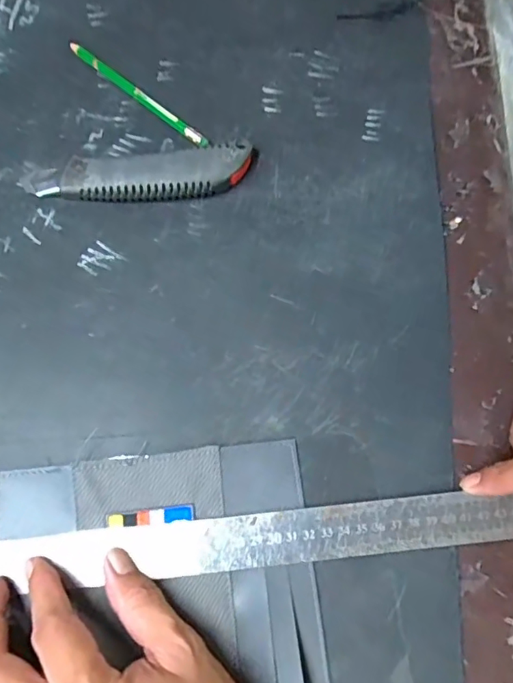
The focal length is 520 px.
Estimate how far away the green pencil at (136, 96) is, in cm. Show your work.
Edges: (69, 44), (207, 146)
True size parallel to the image plane: about 12.6 cm
Size in pixels = sqrt((207 - 69)^2 + (146 - 44)^2) = 172 px
Depth = focal length * true size / size in pixels = 520 * 12.6 / 172 = 38.1 cm
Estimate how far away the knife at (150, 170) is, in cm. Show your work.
Edges: (22, 186), (250, 167)
True size parallel to the image plane: about 15.7 cm
Size in pixels = sqrt((250 - 22)^2 + (186 - 167)^2) = 229 px
Depth = focal length * true size / size in pixels = 520 * 15.7 / 229 = 35.7 cm
